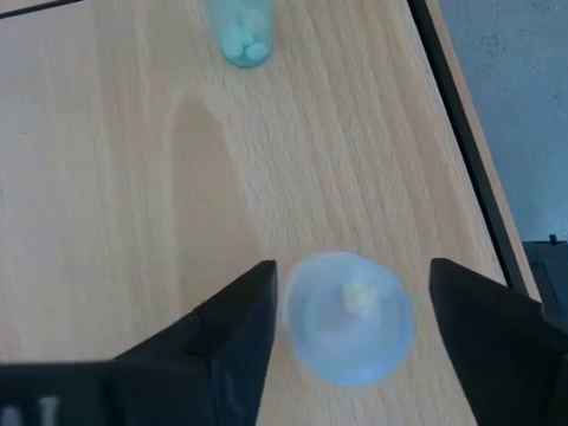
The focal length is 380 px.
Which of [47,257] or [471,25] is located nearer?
[47,257]

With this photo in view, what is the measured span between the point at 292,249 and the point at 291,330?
3.2 centimetres

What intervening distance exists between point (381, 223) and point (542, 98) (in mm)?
1048

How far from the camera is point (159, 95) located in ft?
0.530

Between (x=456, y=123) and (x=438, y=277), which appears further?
(x=456, y=123)

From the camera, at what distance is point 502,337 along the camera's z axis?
0.068 meters

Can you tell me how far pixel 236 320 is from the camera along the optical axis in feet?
0.231

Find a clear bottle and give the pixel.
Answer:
[348, 316]

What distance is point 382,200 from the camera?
155mm

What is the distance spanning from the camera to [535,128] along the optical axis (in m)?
0.925

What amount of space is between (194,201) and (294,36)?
8.1cm

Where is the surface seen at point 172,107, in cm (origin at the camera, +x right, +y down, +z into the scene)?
(-4.5, -4.3, 16.1)

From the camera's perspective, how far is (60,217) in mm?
158

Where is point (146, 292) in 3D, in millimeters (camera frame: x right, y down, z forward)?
(-53, 31, 155)

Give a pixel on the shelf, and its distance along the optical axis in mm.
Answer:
[97,202], 158 mm

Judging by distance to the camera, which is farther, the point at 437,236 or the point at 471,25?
the point at 471,25

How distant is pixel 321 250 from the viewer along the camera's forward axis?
0.154 m

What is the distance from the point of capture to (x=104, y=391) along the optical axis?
36mm

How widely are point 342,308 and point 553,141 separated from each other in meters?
1.053
